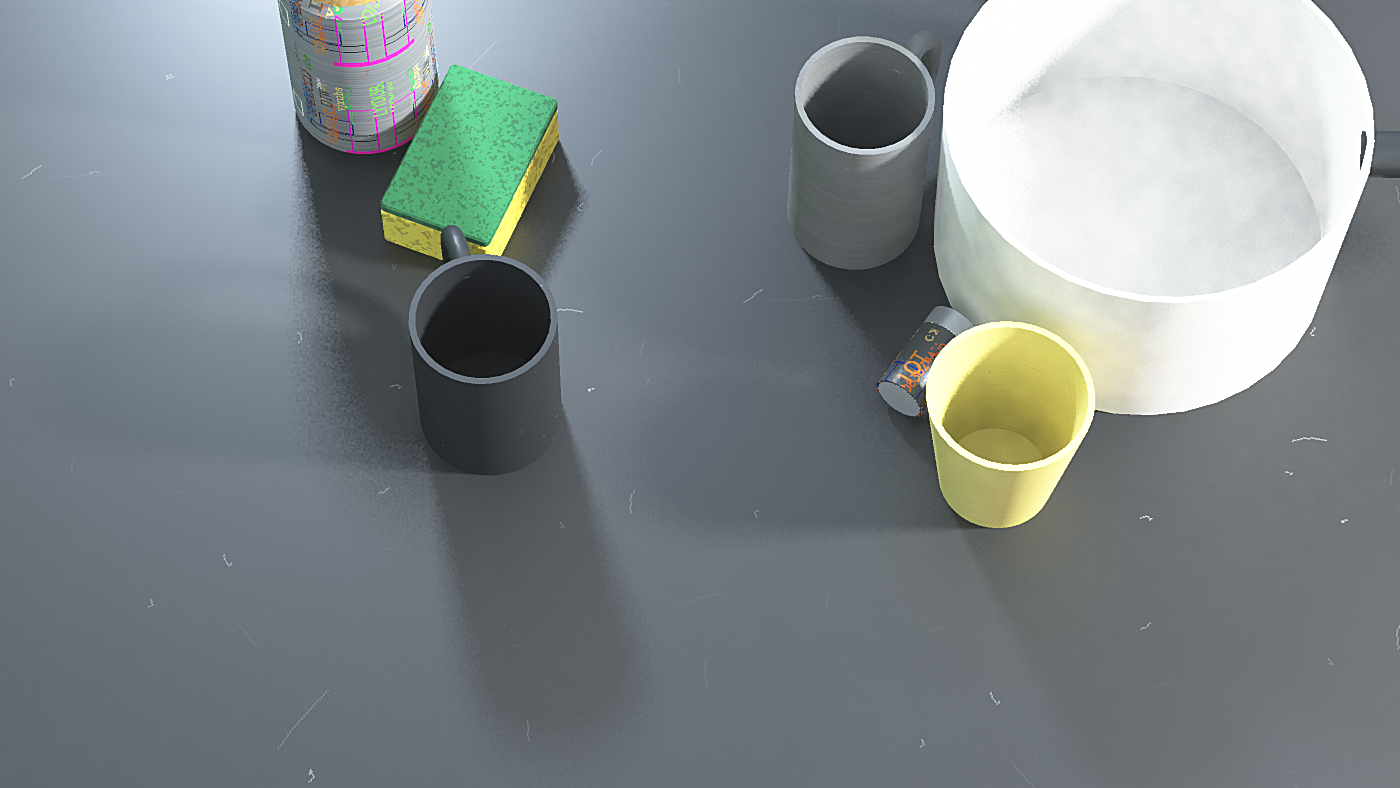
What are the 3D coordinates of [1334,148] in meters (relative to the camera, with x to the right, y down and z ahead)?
(0.306, -0.118, 1.739)

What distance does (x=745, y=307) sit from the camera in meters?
1.76

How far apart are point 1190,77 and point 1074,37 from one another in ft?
0.23

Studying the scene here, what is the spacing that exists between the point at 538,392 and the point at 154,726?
0.764ft

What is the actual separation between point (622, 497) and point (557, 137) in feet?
0.66

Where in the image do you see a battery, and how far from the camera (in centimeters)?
[919,361], 171.6 centimeters

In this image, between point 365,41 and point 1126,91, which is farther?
point 1126,91

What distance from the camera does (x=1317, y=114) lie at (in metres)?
1.75

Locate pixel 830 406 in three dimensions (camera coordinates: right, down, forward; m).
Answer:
(0.063, 0.006, 1.733)

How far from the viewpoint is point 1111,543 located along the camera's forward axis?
1.70m

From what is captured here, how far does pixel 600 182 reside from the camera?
5.874ft

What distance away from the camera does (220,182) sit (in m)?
1.79

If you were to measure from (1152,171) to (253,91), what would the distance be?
45.2cm

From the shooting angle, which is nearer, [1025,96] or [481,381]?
[481,381]

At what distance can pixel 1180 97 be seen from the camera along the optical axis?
1.81 meters

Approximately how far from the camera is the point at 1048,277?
1643 mm

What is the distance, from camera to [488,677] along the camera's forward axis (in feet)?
5.46
